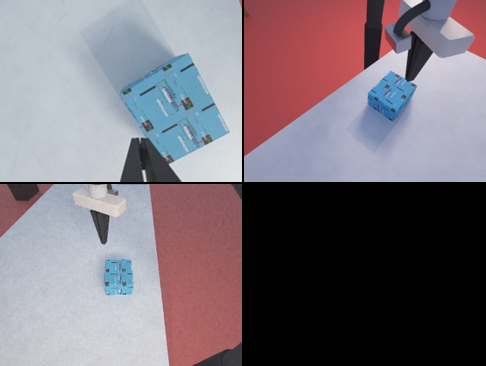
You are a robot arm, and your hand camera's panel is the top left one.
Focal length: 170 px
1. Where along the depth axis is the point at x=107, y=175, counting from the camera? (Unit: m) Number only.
0.310
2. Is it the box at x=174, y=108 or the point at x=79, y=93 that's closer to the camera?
box at x=174, y=108
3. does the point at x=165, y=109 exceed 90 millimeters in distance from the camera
Yes
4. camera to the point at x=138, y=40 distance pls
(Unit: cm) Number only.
27.5
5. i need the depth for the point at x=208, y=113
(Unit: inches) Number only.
8.6
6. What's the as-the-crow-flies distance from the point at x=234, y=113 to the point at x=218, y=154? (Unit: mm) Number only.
77
